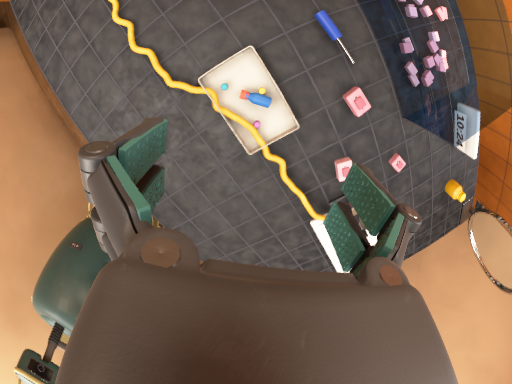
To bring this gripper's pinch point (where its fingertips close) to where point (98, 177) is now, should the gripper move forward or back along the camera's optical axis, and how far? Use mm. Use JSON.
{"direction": "back", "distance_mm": 71}

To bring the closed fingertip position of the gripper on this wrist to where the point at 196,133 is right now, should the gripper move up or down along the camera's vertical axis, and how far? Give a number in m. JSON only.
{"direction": "up", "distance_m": 0.137}

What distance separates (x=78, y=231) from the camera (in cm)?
62.7

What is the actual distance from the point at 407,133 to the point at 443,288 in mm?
1428

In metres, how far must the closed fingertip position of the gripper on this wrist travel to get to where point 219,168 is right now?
0.45

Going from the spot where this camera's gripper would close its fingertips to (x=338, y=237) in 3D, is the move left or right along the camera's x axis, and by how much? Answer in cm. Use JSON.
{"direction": "right", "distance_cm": 5.2}

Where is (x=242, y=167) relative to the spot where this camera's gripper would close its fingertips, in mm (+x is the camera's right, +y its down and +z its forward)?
(-36, -56, 432)

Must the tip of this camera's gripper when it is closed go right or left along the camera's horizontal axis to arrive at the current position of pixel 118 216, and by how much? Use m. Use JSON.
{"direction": "left", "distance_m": 0.036}

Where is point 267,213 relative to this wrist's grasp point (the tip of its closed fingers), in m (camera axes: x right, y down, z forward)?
(0.035, 0.074, 0.518)

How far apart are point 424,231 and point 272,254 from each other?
692mm

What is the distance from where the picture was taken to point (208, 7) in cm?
33.9

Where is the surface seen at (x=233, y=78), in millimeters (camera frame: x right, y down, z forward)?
(-50, -252, 429)

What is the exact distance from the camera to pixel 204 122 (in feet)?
1.61

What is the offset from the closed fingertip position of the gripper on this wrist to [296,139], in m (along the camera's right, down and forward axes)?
(0.101, -0.122, 0.387)

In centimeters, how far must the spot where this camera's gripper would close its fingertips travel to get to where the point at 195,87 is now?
39.5

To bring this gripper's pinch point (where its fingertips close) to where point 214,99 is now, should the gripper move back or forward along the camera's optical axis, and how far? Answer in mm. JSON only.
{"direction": "forward", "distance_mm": 310}

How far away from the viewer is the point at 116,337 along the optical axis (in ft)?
0.07

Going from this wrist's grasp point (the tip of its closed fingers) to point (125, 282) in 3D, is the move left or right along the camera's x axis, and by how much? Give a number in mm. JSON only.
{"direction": "left", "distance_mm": 21}

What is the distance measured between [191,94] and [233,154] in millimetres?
185

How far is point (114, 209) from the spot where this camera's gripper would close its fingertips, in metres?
0.09
